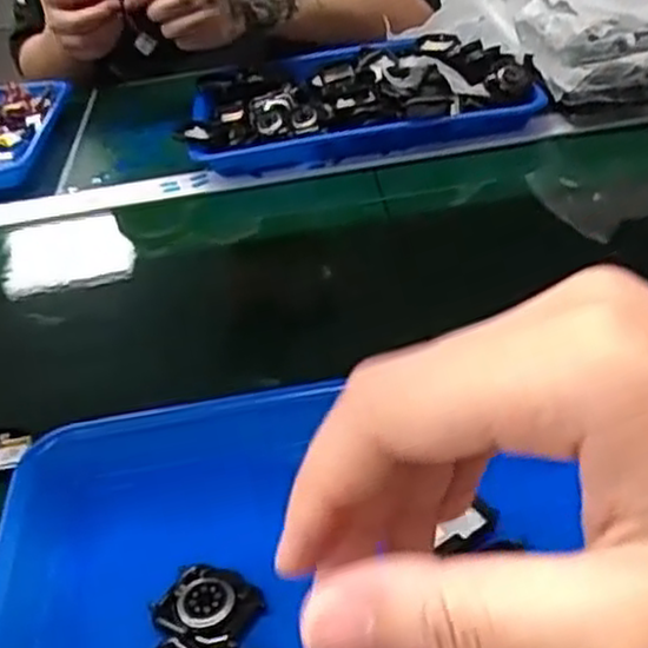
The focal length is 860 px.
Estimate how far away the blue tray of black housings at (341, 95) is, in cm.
82.5
